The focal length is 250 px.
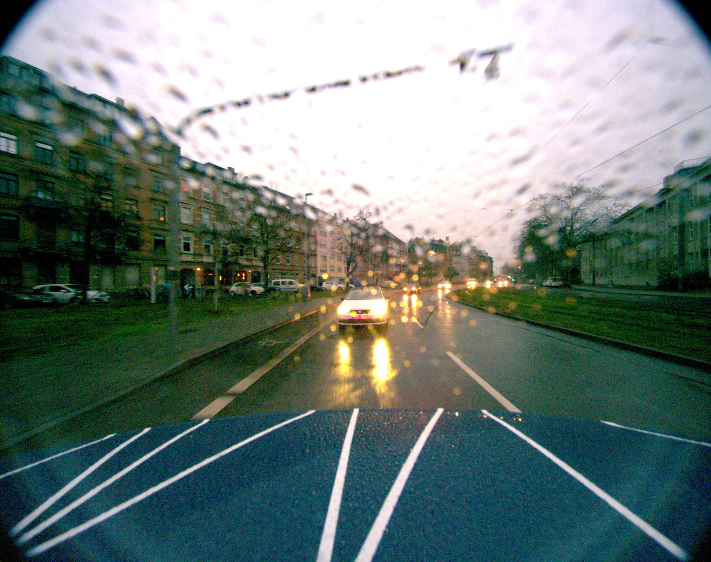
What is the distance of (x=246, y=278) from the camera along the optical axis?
3969cm

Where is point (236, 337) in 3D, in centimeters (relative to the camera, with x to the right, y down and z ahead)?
(-371, 166, 770)

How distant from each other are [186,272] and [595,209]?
6015 centimetres

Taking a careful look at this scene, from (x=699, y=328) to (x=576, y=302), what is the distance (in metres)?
9.11

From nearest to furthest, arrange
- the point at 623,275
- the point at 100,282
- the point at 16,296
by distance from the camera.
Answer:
the point at 16,296
the point at 100,282
the point at 623,275

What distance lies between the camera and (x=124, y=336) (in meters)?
7.55

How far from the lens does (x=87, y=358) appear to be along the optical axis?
5.50 meters

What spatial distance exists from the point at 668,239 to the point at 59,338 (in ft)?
177

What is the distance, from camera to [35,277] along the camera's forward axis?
21.6 m

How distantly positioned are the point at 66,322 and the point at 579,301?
26.9 metres

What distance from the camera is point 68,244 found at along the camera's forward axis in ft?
75.4

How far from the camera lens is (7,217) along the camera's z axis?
20546 mm

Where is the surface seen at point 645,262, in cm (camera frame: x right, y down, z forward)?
(4254, -320, 3687)

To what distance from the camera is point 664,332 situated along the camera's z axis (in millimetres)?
6920

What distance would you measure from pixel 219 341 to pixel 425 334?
20.3ft

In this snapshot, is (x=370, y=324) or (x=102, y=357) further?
(x=370, y=324)

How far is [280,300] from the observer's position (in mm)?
21280

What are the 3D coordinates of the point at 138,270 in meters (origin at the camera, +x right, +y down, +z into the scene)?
(-24.34, -1.51, 27.83)

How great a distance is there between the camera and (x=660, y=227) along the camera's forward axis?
33.5 m

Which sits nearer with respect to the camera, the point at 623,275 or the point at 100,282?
the point at 100,282

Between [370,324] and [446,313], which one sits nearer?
[370,324]

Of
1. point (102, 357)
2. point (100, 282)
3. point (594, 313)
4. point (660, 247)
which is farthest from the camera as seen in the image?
point (660, 247)

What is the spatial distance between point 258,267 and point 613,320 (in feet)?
134
